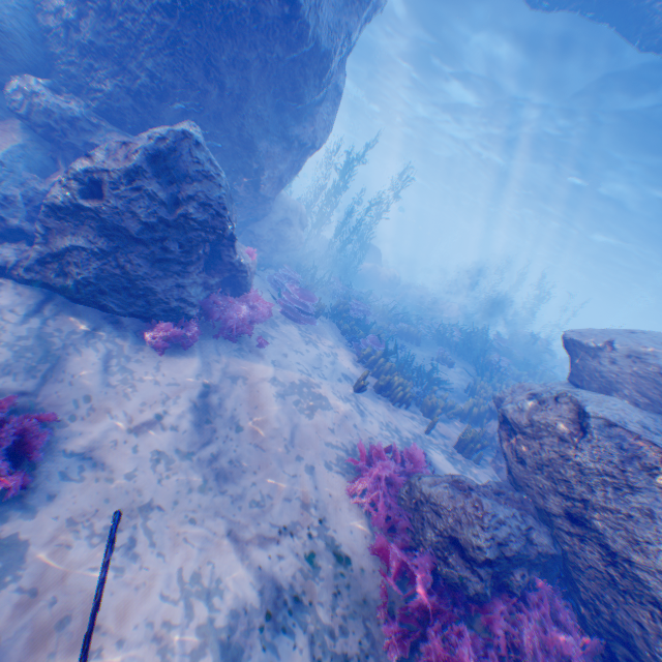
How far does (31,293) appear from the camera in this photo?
6078 millimetres

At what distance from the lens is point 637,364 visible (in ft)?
21.0

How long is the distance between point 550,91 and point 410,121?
612 inches

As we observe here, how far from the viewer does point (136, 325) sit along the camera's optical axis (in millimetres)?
6695

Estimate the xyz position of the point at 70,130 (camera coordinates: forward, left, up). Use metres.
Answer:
(6.98, 5.49, 4.22)

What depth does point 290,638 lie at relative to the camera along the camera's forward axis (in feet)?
12.4

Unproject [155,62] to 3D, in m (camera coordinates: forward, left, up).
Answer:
(6.58, 3.49, 5.34)

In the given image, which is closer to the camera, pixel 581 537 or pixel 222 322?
pixel 581 537

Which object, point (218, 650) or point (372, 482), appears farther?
point (372, 482)

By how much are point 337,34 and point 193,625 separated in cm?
1098

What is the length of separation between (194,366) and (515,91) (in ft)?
65.3

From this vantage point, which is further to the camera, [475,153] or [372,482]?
[475,153]

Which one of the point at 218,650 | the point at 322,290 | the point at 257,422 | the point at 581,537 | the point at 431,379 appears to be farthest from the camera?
the point at 322,290

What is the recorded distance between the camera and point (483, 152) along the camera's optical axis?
25.6m

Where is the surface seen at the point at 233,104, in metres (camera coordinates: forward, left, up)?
(7.90, 2.33, 5.40)

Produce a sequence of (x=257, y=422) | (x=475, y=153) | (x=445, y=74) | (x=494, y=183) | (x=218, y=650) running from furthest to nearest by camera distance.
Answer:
(x=494, y=183) > (x=475, y=153) > (x=445, y=74) > (x=257, y=422) > (x=218, y=650)

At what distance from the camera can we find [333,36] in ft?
25.1

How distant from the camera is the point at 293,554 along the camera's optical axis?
4.61 m

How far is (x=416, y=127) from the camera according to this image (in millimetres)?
28953

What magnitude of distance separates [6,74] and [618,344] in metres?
13.8

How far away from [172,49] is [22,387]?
663 centimetres

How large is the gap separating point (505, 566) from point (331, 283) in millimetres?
13747

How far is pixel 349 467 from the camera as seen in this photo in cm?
631
